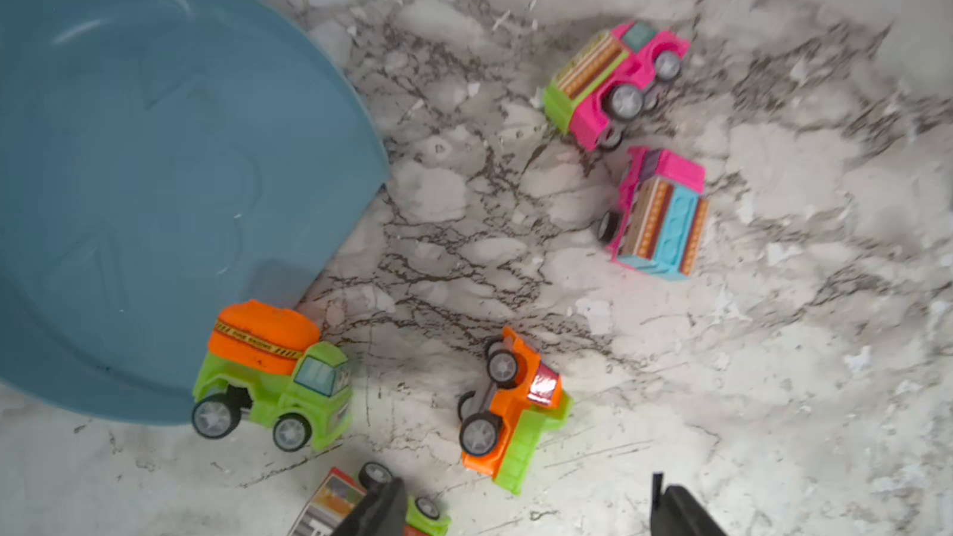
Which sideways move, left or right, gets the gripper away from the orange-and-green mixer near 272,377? right
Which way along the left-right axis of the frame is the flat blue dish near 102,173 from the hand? left
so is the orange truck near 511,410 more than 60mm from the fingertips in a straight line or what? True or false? False.
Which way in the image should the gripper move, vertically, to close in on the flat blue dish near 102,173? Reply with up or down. up
